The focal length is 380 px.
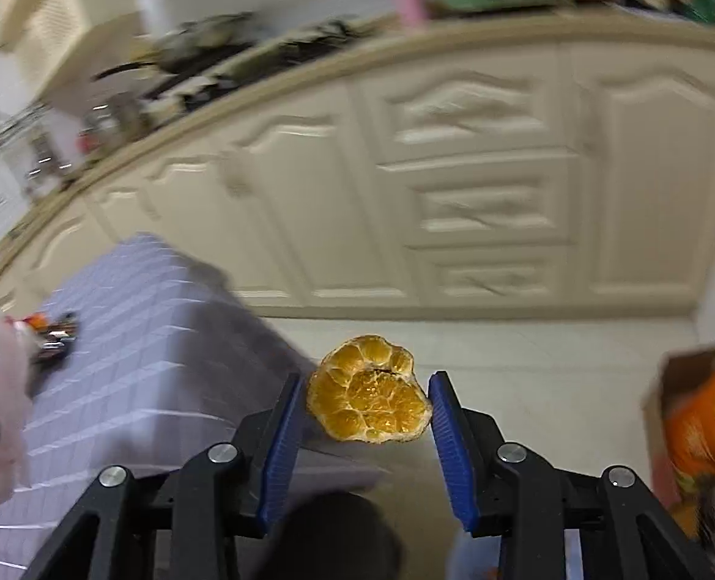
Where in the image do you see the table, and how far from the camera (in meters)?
(133, 351), 0.271 meters

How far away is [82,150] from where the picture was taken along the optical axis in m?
1.541

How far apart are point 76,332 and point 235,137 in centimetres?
63.9

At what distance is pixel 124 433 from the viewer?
0.205 metres

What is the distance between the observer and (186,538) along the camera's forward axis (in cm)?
5.4

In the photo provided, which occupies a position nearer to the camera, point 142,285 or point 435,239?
point 142,285

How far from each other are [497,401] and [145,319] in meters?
0.820

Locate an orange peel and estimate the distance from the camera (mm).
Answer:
(369,401), 113 mm

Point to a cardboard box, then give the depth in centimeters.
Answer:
[684, 378], 58.9 centimeters

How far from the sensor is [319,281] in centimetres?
112.7

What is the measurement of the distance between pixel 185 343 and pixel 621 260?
0.889 metres

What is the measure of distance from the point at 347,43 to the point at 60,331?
0.903 metres

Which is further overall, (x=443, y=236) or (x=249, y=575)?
(x=443, y=236)

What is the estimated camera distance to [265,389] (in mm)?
366

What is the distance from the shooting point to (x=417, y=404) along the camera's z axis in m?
0.112

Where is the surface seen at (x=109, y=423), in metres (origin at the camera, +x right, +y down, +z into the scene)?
(-0.180, 0.096, 0.218)

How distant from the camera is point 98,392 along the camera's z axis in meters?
0.249

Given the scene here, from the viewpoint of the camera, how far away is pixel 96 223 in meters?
1.252

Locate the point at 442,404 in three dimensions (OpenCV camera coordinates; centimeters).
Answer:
(2.4, 3.3, 10.4)

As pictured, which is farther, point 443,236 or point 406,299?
point 406,299
